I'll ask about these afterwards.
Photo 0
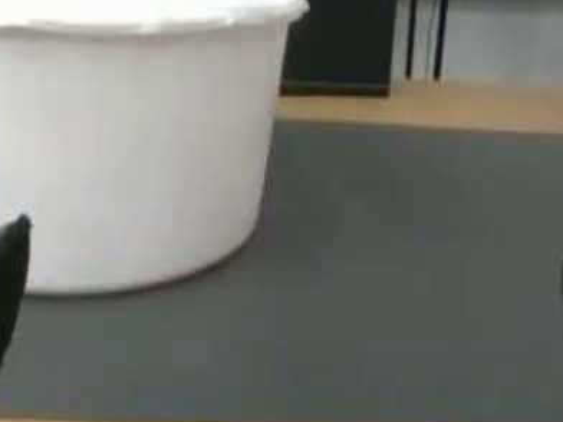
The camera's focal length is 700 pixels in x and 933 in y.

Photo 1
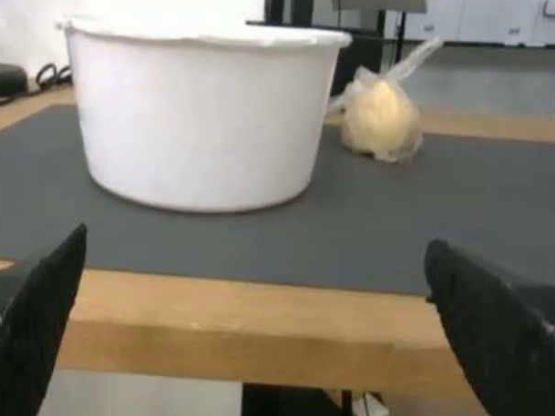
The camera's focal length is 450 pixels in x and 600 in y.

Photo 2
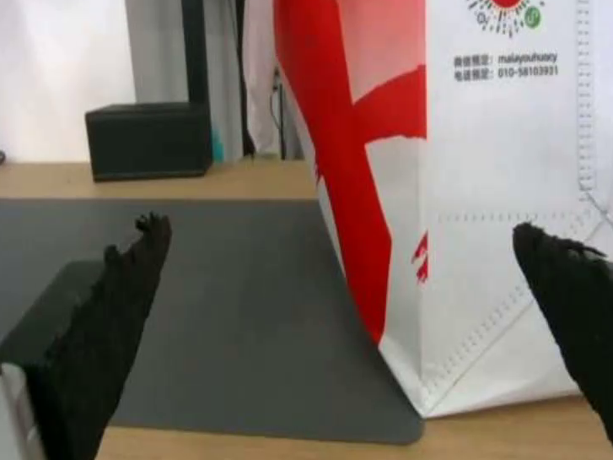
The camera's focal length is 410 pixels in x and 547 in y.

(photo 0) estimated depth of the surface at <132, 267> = 309 mm
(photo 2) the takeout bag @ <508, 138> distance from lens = 237 mm
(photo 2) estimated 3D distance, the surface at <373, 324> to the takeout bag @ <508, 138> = 127 mm
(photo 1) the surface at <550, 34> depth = 2995 mm
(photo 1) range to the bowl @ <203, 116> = 289 mm
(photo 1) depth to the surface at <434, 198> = 407 mm
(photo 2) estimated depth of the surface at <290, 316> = 378 mm
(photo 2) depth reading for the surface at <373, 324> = 293 mm
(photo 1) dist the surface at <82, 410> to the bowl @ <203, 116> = 943 mm
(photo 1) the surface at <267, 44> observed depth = 278 mm
